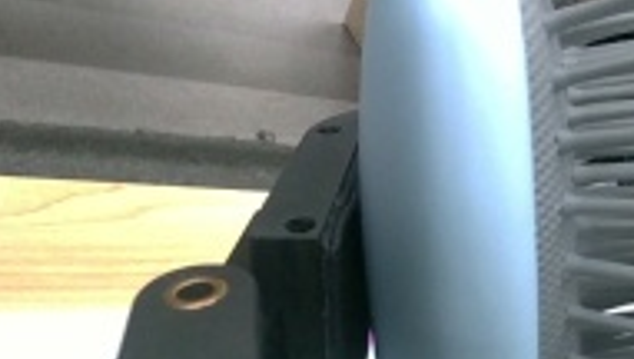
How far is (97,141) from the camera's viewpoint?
1.38 m

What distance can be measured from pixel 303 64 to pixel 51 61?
0.57 metres

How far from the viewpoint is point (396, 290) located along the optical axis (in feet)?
0.25

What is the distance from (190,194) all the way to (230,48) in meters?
1.44

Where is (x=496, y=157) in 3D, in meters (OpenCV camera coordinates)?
(0.017, -0.002, 0.069)

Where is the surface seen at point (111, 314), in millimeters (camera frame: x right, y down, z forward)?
(-72, 48, 284)

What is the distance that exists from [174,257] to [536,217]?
0.927 feet

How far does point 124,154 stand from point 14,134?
172 millimetres

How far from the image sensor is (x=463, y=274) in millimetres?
70

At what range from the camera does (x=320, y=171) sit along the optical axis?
0.09 metres

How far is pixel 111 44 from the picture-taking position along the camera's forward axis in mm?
1617

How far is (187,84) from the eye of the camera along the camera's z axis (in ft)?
5.23

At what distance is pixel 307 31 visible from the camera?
1964 millimetres

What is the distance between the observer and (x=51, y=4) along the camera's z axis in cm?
166.4

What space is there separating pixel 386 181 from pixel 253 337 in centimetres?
2.0

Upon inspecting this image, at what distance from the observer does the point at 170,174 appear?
137.2 centimetres

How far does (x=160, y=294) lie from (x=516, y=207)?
36mm

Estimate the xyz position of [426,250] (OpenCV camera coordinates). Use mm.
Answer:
(11, 7, 72)
